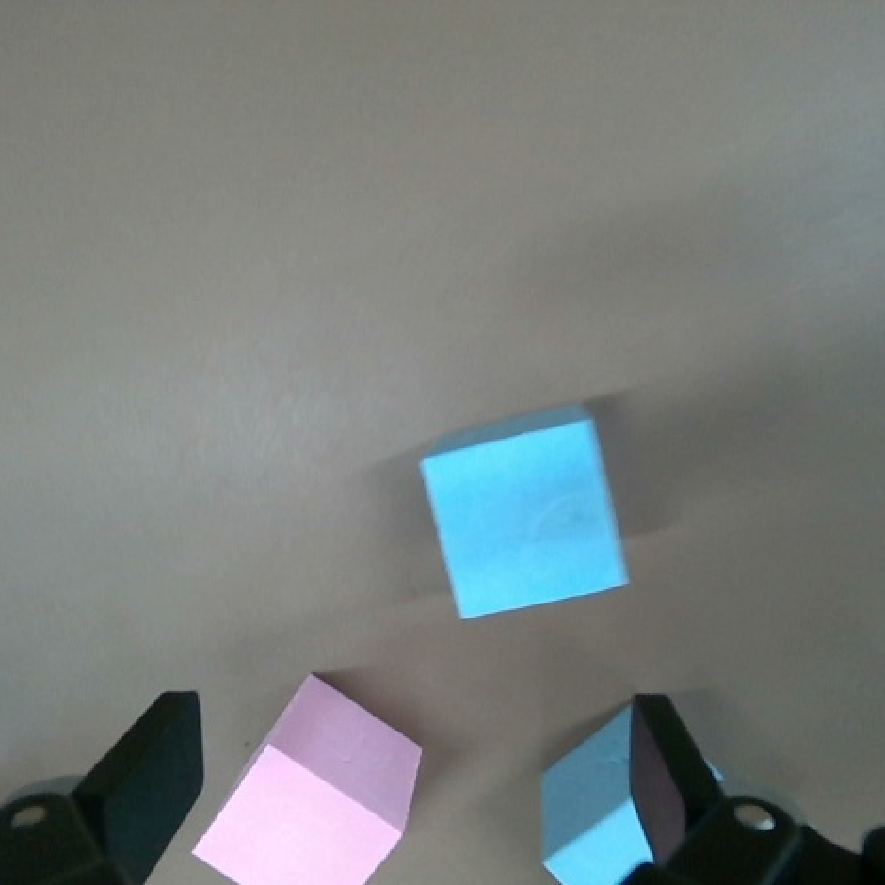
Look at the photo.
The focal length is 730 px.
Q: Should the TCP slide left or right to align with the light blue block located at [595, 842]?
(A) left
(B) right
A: B
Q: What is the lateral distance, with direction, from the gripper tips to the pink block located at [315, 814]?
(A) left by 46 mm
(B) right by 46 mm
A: A
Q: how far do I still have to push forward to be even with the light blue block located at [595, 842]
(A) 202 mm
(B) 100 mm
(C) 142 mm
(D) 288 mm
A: B
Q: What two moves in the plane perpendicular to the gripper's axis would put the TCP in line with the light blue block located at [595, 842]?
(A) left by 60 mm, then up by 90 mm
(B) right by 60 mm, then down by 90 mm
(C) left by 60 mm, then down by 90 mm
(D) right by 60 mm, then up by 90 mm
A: B
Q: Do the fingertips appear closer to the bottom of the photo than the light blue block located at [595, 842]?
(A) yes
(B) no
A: B
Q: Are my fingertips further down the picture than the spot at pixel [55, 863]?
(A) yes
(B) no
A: B
